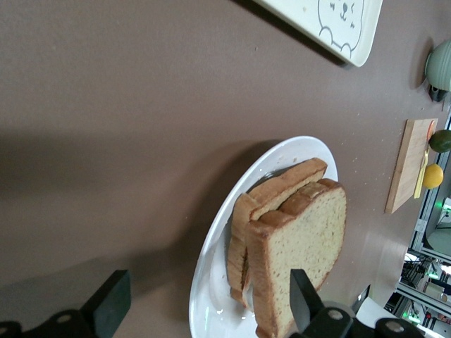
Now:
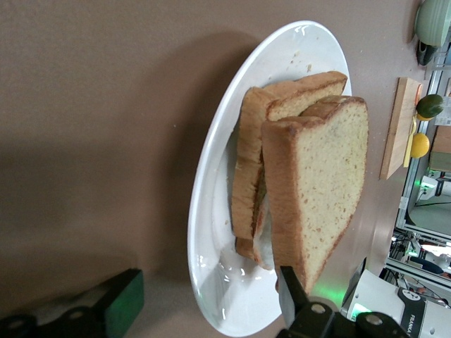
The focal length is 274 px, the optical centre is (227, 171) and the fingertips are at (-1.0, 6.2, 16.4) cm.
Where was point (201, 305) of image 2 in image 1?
[195, 336]
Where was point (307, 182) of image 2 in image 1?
[279, 262]
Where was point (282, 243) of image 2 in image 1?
[259, 303]
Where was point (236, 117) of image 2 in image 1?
[230, 214]
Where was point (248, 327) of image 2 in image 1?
out of view
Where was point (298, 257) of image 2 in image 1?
[270, 315]
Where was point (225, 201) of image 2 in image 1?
[222, 261]
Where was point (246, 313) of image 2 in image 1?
out of view
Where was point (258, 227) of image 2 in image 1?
[246, 284]
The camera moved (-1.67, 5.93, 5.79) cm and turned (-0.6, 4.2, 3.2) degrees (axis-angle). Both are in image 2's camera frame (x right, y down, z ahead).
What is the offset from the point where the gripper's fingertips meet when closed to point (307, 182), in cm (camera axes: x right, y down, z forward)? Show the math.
Same point in image 1: (279, 262)
Lens distortion: small
Without the rotation = (279, 262) rotated by (0.6, -4.2, -3.2) degrees = (263, 255)
Parallax in y = 255 - 182 = 73 px
Pixels from centre = 255 - 171 = 84 px
Depth = (focal length * move down - pixels from centre * move ahead) / parallax = (274 * 5.93 - 84 * 5.79) / 73 = (1624.82 - 486.36) / 73 = 1138.46 / 73 = 15.6 cm
Right of the camera = (x - centre x) * depth / focal length = (307 - 227) * 15.6 / 274 = 4.6 cm
Down from the camera = (y - centre y) * depth / focal length = (182 - 171) * 15.6 / 274 = 0.6 cm
From the fingertips = (right, down, depth) - fingertips = (4.6, 0.6, 15.6) - (-1.0, 6.2, 16.4) = (5.6, -5.6, -0.8) cm
Between the fingers? no
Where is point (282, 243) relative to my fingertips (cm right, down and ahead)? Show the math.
Same point in image 1: (259, 303)
Lens distortion: small
Without the rotation = (259, 303) rotated by (0.6, -4.2, -3.2) degrees = (246, 297)
Parallax in y = 297 - 243 = 54 px
Pixels from centre = 297 - 171 = 126 px
Depth = (focal length * move down - pixels from centre * move ahead) / parallax = (274 * 5.93 - 126 * 5.79) / 54 = (1624.82 - 729.54) / 54 = 895.28 / 54 = 16.6 cm
Right of the camera = (x - centre x) * depth / focal length = (282 - 227) * 16.6 / 274 = 3.3 cm
Down from the camera = (y - centre y) * depth / focal length = (243 - 171) * 16.6 / 274 = 4.4 cm
From the fingertips = (right, down, depth) - fingertips = (3.3, 4.4, 16.6) - (-1.0, 6.2, 16.4) = (4.3, -1.8, 0.2) cm
Between the fingers? no
